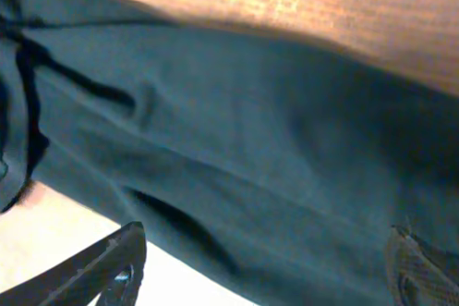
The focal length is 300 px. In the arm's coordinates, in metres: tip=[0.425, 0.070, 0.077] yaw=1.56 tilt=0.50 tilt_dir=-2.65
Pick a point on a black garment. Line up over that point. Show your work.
Black garment: pixel (230, 138)
Going straight down, the gripper lands at: (302, 199)
Offset right in the picture ≈ -0.045 m
Offset up in the picture ≈ 0.036 m
Picture right, in the arm's axes = (cos(yaw), sin(yaw)) = (cos(1.56), sin(1.56)) = (0.011, 1.000)
Picture up, in the arm's axes = (-sin(yaw), cos(yaw)) = (-1.000, 0.011)
Move = offset right × picture right + offset up × picture up = -0.045 × (0.011, 1.000) + 0.036 × (-1.000, 0.011) = (-0.036, -0.045) m
New position = tip + move = (0.425, 0.070) + (-0.036, -0.045) = (0.389, 0.025) m
Distance to move = √((-0.036)² + (-0.045)²) = 0.058 m
Lined up before moving (within 0.02 m)? 0.058 ≥ 0.02, so no
